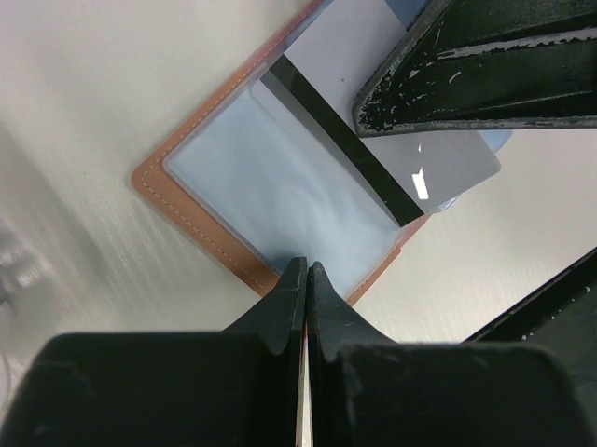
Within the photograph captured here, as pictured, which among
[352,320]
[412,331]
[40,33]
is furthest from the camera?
[412,331]

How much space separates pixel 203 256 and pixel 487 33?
119 mm

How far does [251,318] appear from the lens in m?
0.087

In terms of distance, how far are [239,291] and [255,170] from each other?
0.049 m

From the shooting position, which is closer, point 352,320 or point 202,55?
point 352,320

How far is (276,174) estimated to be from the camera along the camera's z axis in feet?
0.475

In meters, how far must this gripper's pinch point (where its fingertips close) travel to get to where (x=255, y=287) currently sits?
0.022

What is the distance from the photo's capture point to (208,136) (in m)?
0.135

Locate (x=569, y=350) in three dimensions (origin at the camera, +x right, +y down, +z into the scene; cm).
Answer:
(16.4, 7.8, 22.2)

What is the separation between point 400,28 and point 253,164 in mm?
73

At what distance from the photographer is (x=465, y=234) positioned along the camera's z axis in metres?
0.185

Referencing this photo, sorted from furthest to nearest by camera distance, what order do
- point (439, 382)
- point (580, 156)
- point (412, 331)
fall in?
1. point (580, 156)
2. point (412, 331)
3. point (439, 382)

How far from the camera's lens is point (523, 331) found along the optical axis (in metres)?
0.210

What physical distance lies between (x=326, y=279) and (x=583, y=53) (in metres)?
0.096

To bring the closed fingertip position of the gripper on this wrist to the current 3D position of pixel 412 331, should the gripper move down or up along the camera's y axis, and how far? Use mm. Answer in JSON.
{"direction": "down", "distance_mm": 35}

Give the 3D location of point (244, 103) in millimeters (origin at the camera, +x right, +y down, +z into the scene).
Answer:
(-22, -45, 137)

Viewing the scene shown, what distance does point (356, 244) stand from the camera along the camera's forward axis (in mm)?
160

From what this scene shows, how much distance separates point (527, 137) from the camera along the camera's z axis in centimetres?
18.9

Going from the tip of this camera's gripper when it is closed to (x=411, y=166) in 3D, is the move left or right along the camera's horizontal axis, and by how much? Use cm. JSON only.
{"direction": "right", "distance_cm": 4.2}

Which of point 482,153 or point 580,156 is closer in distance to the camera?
point 482,153

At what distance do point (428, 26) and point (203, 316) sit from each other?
127mm

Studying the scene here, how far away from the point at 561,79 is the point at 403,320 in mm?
120

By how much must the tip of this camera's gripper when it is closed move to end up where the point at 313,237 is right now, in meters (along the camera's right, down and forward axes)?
(0.004, -0.013, 0.005)

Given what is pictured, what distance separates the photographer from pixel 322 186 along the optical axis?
15.0cm

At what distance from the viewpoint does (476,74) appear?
0.109m

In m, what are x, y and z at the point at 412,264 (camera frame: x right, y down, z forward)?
(0.053, 0.019, 0.176)

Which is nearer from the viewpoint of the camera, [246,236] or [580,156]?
[246,236]
